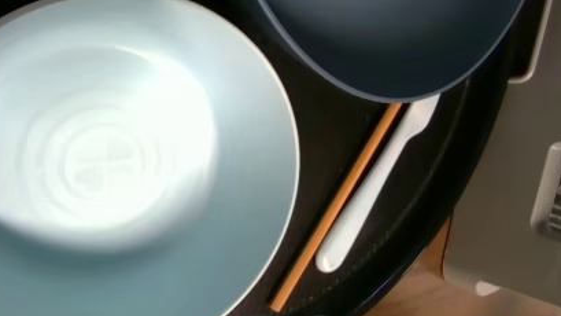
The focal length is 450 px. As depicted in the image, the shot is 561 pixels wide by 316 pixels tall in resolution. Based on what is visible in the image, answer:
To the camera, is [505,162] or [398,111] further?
[505,162]

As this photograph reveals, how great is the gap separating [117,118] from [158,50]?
3.1 centimetres

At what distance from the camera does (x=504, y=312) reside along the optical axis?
1.507 ft

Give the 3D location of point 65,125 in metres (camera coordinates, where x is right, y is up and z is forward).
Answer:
(-0.076, 0.011, 0.160)

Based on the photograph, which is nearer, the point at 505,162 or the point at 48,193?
the point at 48,193

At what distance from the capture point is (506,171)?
0.31 m

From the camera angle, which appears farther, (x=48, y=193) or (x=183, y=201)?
(x=183, y=201)

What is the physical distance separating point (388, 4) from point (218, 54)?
4.81 inches

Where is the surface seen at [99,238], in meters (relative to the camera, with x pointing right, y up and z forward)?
(-0.072, -0.032, 0.177)

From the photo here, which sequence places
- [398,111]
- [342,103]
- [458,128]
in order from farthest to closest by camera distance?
[458,128], [398,111], [342,103]

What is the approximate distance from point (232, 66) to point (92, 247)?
90 mm

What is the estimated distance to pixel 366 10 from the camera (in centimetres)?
23.1

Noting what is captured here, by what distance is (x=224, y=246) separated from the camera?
7.19 inches

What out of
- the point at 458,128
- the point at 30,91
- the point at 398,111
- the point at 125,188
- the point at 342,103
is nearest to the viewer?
the point at 30,91

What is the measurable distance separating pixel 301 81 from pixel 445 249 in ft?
0.69

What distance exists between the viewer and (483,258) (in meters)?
0.33

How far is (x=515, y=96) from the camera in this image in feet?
0.98

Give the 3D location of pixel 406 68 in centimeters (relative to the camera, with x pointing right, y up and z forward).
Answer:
(6.2, 4.4, 21.9)

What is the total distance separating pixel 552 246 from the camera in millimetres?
288

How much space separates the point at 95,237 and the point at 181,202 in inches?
1.45

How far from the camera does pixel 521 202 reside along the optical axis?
302 millimetres

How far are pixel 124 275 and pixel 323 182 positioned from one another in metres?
0.12

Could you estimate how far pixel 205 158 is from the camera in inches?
7.60
